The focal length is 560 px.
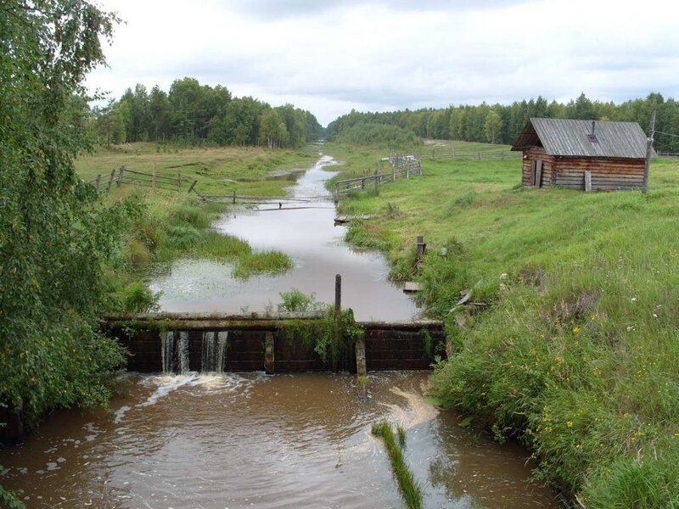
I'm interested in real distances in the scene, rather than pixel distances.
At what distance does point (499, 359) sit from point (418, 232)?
1551cm

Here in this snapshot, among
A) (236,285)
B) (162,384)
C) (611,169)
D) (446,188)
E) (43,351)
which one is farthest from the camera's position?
(446,188)

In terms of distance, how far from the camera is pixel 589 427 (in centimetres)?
790

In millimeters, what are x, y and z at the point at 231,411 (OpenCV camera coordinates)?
(-2260, 3270, 11609)

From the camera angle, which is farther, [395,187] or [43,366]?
[395,187]

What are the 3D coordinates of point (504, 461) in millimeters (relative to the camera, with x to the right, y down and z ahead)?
(2824, 3550, 9508)

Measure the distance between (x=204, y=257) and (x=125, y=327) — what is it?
9.76m

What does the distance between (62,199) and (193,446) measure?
493 cm

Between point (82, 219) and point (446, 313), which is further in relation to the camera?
point (446, 313)

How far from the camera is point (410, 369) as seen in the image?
13906 millimetres

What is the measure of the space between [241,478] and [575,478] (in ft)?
16.9

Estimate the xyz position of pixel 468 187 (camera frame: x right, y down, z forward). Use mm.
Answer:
(8508, -4465, 36781)

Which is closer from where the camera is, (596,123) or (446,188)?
(596,123)

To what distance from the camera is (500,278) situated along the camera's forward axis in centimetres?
1466

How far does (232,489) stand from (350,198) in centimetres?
3340

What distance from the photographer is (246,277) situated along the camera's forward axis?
20.3 m

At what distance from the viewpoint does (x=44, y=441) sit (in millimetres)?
10289

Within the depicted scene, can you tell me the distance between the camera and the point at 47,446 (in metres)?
10.1

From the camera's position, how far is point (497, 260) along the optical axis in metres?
17.5

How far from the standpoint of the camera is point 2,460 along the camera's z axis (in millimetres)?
9625

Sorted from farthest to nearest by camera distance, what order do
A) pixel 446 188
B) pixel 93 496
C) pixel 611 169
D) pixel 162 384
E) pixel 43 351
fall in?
1. pixel 446 188
2. pixel 611 169
3. pixel 162 384
4. pixel 93 496
5. pixel 43 351

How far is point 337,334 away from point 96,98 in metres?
7.42

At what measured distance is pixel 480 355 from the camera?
10953mm
